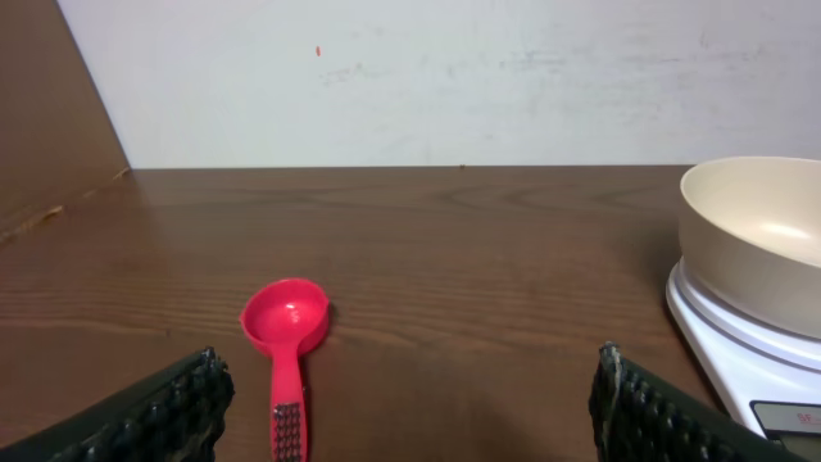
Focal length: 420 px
(1) sideways move needed to align with the bowl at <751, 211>? Answer in centimetres. No need to be exact.
Solution: right: 28 cm
(2) gripper to the scoop at <284, 318>: go left or go right?
Solution: left
(3) Identify whether the scale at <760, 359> is left or right of the gripper in the image.
Solution: right
(4) How far ahead, along the approach direction, is the bowl from the gripper fingers? Answer in centimetres. No need to be exact.
Solution: about 25 cm
